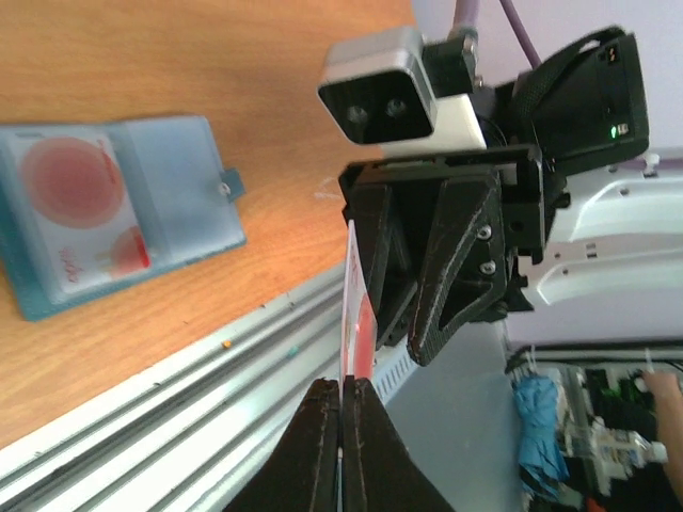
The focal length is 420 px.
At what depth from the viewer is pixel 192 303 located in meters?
0.296

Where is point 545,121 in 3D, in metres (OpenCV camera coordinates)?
(0.114, -0.073, 0.228)

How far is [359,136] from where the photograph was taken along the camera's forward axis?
0.617 feet

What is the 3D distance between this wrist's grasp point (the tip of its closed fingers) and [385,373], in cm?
38.6

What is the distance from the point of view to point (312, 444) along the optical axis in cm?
6.5

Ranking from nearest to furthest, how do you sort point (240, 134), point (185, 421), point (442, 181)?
point (442, 181) < point (185, 421) < point (240, 134)

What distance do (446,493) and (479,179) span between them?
0.504 metres

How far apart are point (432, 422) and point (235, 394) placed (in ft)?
1.032

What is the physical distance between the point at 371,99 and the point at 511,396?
75.8cm

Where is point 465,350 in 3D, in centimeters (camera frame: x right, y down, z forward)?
(19.8, 15.1, 64.5)

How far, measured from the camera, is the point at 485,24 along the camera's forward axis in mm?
667

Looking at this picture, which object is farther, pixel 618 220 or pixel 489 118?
pixel 618 220

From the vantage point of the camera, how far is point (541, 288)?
40.1 centimetres

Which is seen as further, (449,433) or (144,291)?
(449,433)

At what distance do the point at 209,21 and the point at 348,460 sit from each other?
1.218ft

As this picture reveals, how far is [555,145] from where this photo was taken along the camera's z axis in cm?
23.2

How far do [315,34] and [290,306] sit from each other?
298 millimetres

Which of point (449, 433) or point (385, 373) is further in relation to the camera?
point (449, 433)

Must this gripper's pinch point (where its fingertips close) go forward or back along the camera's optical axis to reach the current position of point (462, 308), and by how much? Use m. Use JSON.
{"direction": "forward", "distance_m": 0.089}

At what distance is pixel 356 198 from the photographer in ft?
0.648

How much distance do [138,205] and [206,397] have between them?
0.465ft

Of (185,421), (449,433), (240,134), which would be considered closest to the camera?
(185,421)

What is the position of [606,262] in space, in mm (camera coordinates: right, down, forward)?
(241, 9, 372)

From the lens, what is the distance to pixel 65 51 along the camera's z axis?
251mm

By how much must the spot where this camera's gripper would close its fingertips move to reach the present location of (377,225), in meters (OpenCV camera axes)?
(0.017, -0.046, 0.088)

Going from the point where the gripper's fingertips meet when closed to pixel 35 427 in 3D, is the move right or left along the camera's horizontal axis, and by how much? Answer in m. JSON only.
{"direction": "left", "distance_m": 0.159}

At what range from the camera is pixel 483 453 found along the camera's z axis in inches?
25.33
